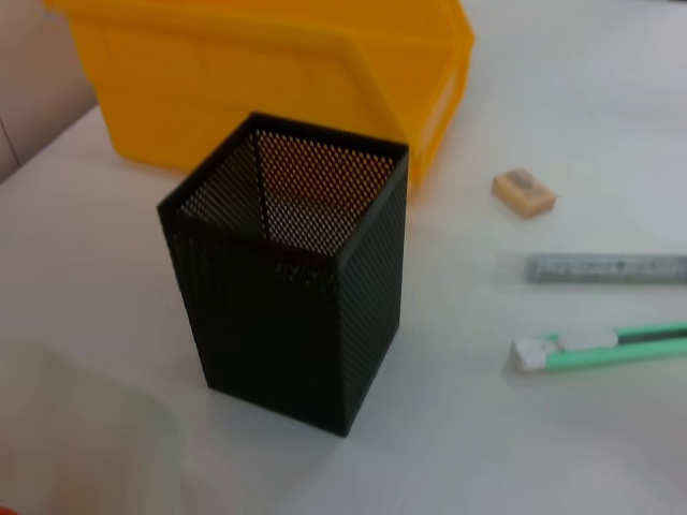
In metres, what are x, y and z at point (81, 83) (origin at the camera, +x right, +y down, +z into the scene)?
(-0.195, -0.135, 0.503)

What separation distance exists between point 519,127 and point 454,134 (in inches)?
1.84

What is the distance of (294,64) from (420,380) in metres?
0.169

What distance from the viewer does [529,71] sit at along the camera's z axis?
1.722 ft

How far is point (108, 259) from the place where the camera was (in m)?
0.376

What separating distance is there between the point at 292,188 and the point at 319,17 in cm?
20.4

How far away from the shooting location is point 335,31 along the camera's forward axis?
312mm

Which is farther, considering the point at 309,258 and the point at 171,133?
the point at 171,133

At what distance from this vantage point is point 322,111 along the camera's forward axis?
34.8 cm

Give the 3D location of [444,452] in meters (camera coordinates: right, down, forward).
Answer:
(0.046, 0.082, 0.281)

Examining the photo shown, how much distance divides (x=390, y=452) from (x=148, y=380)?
0.120 metres

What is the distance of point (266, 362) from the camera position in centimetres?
27.1

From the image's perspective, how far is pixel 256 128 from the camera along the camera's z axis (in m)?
0.282

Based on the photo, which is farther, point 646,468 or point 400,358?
point 400,358

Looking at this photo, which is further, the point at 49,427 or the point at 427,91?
the point at 427,91

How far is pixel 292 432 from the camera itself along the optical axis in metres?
0.290

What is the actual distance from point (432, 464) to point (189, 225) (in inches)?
5.59

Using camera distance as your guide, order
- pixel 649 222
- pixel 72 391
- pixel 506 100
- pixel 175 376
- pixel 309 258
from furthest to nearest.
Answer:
pixel 506 100 → pixel 649 222 → pixel 175 376 → pixel 72 391 → pixel 309 258

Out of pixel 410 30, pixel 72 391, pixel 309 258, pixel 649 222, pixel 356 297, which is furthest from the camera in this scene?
pixel 410 30

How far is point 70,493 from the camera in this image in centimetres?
26.2

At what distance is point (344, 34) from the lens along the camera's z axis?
0.310 m

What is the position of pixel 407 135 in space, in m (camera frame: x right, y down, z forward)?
(0.036, -0.063, 0.333)

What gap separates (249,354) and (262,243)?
0.068 m
